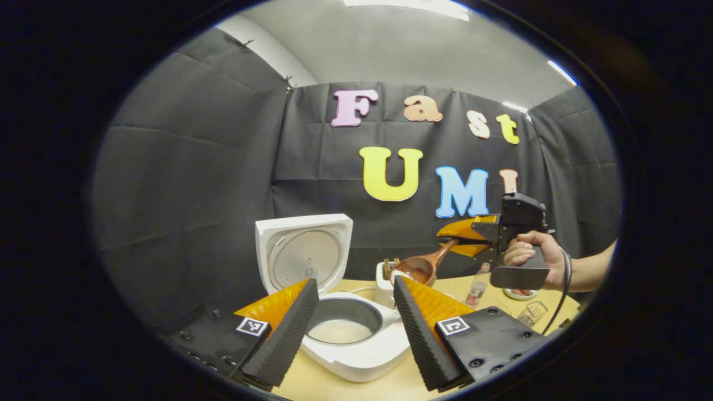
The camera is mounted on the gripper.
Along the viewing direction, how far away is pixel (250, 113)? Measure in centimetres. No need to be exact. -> 71
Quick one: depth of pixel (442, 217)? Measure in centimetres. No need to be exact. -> 93
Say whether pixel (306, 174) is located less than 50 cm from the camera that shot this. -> No.
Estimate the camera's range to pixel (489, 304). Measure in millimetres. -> 477
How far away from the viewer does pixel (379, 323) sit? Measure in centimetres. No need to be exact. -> 34
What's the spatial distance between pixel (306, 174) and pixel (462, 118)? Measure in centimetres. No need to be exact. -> 109
